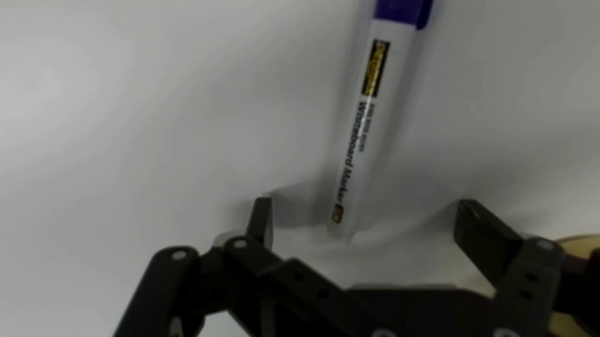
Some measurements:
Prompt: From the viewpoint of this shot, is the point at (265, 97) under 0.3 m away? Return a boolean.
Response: True

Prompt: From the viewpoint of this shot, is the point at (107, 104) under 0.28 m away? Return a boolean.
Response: True

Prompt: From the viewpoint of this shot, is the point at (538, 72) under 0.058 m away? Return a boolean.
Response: False

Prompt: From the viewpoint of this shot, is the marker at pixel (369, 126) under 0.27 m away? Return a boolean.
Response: True

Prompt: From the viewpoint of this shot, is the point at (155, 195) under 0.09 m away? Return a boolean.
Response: False

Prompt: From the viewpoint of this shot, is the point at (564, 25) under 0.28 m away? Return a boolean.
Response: True

